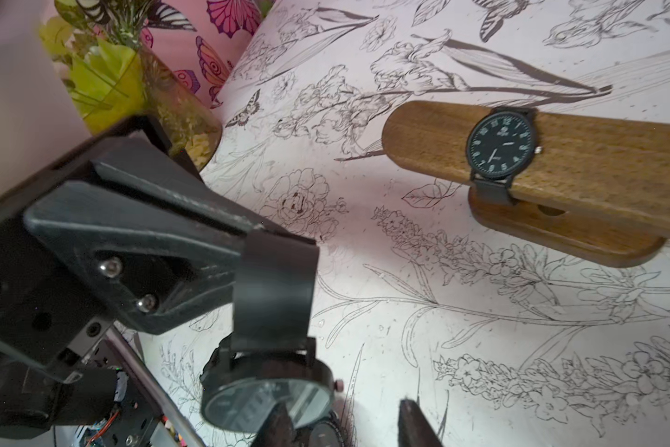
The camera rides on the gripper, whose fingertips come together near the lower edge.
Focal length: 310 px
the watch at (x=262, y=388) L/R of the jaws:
left
